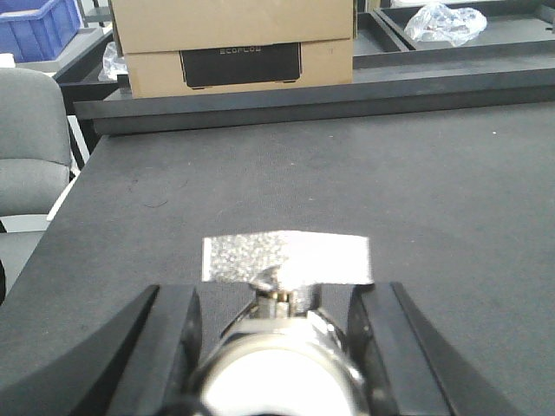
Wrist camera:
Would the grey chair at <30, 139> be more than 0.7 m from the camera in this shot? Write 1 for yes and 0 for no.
1
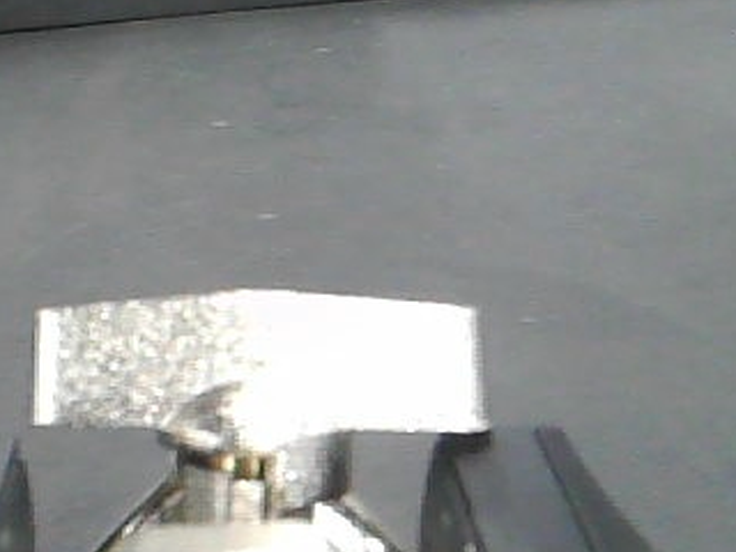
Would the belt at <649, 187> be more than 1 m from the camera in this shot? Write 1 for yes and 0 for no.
0
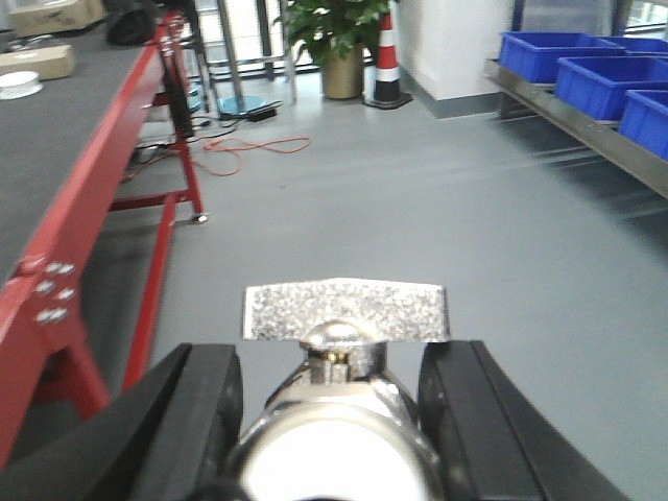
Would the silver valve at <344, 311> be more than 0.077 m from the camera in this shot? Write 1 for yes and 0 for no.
1
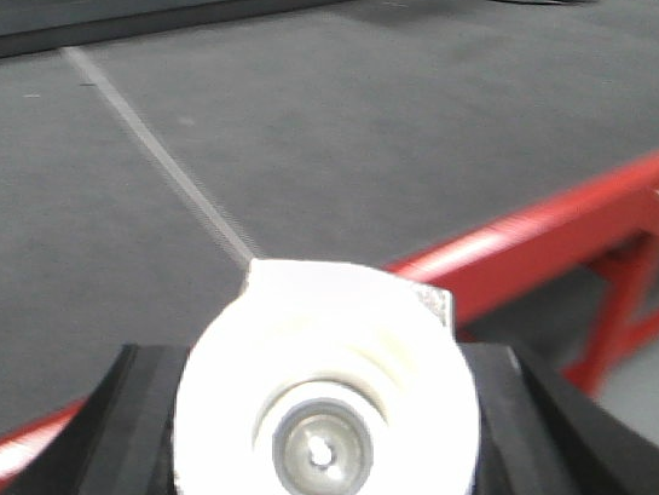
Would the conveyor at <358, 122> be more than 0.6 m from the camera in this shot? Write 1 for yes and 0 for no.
1
